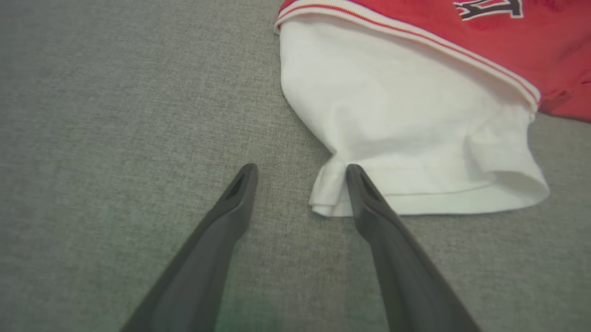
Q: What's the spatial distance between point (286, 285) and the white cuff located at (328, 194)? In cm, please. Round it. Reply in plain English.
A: Best guess: 4 cm.
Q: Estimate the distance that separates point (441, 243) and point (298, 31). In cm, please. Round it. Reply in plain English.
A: ~14 cm
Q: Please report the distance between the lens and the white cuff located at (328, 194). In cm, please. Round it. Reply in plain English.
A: The camera is 10 cm from the white cuff located at (328, 194).
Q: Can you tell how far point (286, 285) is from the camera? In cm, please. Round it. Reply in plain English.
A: Its depth is about 9 cm.
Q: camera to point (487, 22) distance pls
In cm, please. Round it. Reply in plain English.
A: It's 14 cm away.
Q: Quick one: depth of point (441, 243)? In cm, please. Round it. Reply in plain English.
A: Point (441, 243) sits about 10 cm away.
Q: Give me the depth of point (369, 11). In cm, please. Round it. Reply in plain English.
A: I'd estimate 13 cm.
